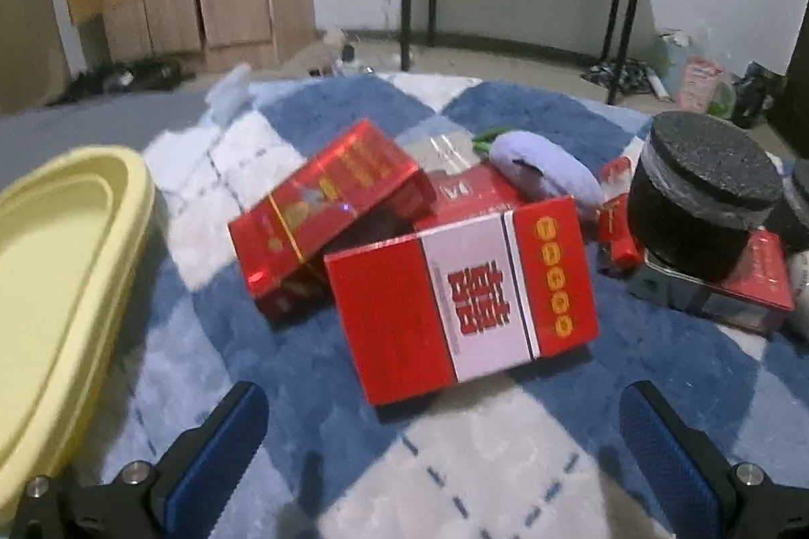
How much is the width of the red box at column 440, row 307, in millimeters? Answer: 55 mm
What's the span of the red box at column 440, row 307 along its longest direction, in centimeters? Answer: 9.0 cm
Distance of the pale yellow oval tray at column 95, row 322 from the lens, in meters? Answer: 0.134 m
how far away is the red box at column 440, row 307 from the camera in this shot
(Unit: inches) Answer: 5.6 in
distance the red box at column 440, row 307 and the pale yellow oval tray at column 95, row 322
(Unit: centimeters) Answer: 15.0 cm
